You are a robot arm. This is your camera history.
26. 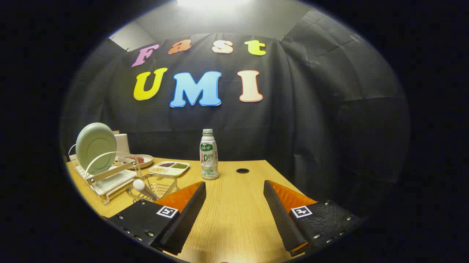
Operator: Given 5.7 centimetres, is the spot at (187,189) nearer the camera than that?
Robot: No
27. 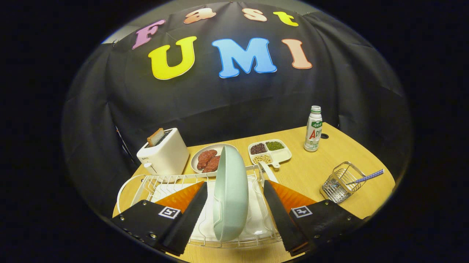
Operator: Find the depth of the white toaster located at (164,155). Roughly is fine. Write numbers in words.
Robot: Thirty-two centimetres
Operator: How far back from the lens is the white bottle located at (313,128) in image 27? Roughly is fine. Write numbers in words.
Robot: Thirty-five centimetres
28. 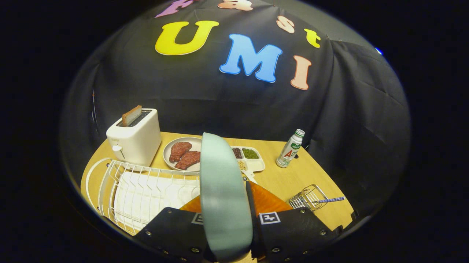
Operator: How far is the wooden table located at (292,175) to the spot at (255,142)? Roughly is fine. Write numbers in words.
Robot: Twenty-seven centimetres
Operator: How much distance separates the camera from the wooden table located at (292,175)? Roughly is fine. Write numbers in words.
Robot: Forty-three centimetres
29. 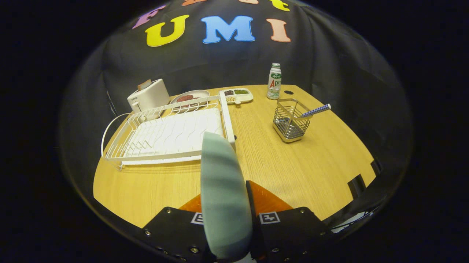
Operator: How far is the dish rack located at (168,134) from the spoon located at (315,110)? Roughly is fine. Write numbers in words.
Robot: Forty centimetres
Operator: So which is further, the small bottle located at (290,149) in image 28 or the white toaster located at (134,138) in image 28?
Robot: The small bottle
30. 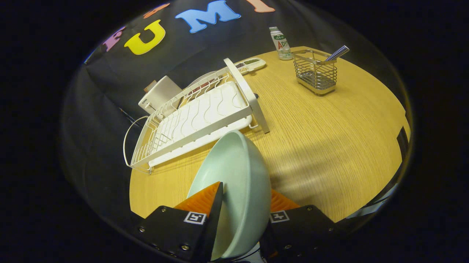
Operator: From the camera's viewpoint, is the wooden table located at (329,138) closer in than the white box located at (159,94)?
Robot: Yes
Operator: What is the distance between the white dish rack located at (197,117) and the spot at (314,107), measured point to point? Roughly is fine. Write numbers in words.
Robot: Thirty-one centimetres
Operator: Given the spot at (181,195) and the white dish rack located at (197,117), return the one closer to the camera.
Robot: The spot at (181,195)
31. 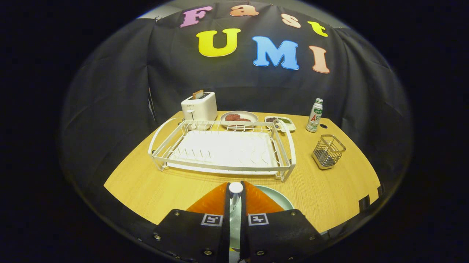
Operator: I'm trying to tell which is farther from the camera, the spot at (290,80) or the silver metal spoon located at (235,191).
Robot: The spot at (290,80)
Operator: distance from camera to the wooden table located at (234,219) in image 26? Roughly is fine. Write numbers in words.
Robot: Sixteen centimetres
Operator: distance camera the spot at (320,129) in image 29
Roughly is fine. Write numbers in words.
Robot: Thirty-three centimetres
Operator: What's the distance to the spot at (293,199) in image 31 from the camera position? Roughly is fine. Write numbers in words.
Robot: Twenty-three centimetres
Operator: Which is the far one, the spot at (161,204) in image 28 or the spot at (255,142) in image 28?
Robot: The spot at (255,142) in image 28
